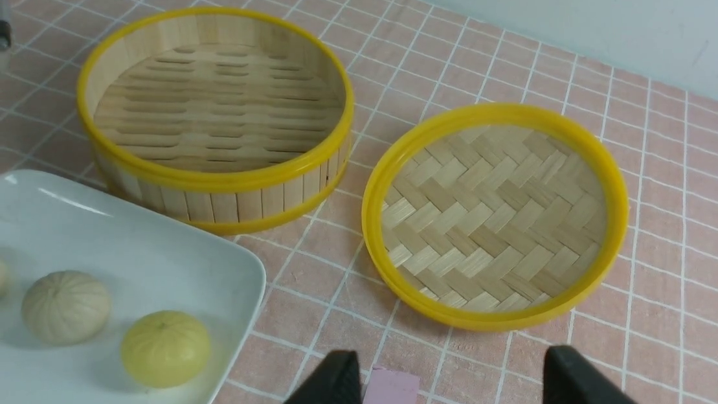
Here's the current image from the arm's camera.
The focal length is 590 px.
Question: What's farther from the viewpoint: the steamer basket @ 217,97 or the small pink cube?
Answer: The steamer basket.

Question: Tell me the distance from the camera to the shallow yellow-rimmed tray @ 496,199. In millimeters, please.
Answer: Approx. 535 mm.

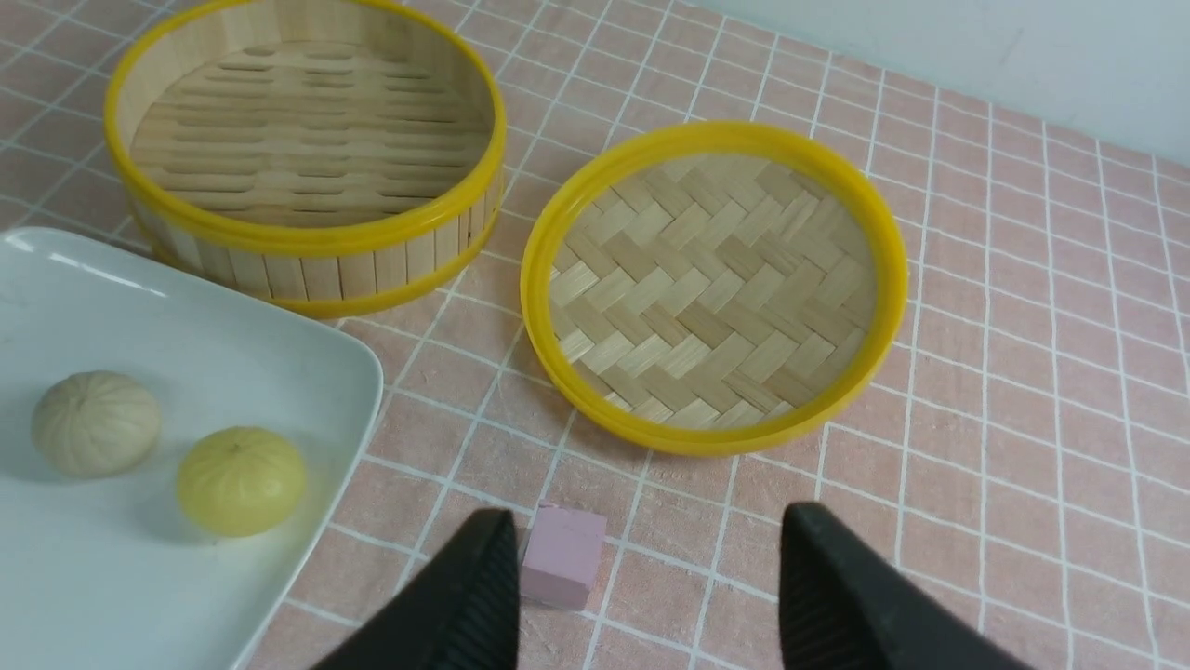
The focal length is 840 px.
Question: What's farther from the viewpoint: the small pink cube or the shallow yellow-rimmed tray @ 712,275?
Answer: The shallow yellow-rimmed tray.

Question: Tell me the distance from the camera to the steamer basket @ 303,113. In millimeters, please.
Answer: Approx. 551 mm.

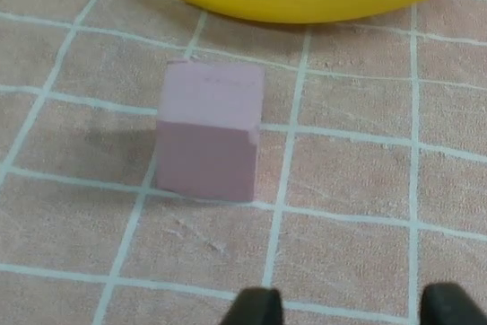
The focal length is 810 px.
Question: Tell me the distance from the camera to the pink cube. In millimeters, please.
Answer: Approx. 277 mm.

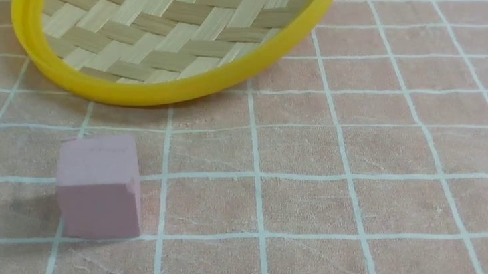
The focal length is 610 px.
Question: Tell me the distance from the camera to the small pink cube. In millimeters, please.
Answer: Approx. 271 mm.

